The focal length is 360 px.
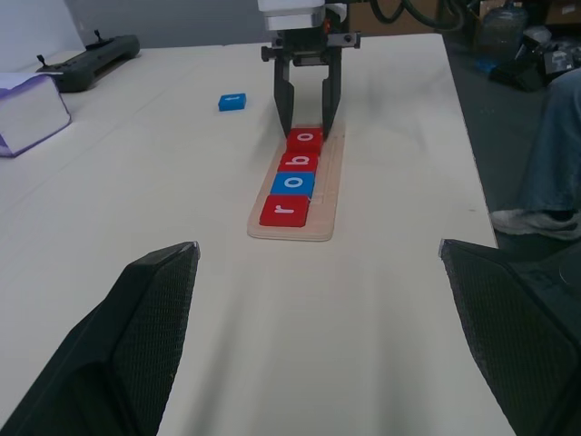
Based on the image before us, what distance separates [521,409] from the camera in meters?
0.068

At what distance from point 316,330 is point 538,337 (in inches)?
5.51

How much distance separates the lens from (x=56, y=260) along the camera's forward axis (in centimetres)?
26.3

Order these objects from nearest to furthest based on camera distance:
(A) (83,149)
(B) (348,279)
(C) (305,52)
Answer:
(B) (348,279)
(C) (305,52)
(A) (83,149)

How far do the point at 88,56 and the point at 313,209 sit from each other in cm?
57.5

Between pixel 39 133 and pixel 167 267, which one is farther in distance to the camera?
pixel 39 133

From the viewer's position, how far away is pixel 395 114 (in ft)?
1.268

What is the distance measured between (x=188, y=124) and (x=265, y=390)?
0.343 meters

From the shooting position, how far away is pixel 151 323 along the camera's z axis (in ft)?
0.232

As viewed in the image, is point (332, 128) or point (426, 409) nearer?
point (426, 409)

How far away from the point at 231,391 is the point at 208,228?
0.131m

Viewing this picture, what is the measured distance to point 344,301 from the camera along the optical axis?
207 millimetres

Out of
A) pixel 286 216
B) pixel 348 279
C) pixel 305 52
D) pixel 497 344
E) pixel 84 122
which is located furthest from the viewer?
pixel 84 122

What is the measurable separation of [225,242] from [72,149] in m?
0.281

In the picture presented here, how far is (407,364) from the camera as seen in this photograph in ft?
0.573

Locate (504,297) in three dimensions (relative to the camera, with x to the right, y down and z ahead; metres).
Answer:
(0.044, 0.016, 0.073)

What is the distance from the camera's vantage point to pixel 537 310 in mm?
64

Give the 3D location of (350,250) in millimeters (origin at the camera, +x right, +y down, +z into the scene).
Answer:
(40, 19, 239)

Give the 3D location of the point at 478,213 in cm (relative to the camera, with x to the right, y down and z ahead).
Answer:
(13.5, -0.6, 25.4)

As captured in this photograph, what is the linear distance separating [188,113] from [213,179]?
177 mm

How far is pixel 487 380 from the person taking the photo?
7.9 cm

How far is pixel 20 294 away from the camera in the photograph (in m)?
0.241

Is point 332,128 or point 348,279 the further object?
point 332,128
